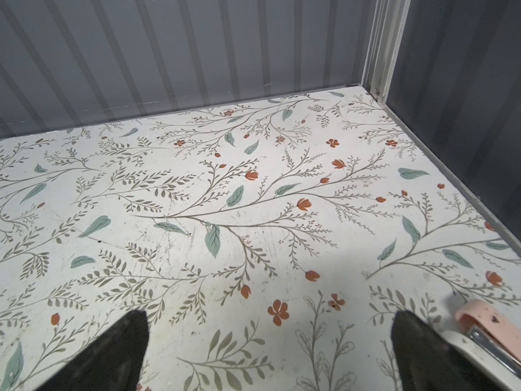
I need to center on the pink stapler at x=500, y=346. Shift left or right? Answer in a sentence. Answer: The answer is right.
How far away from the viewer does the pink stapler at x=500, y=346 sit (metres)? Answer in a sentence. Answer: It's roughly 0.152 metres from the lens.
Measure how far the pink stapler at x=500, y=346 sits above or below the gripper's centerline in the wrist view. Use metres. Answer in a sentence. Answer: Shift 0.065 metres down to line up.
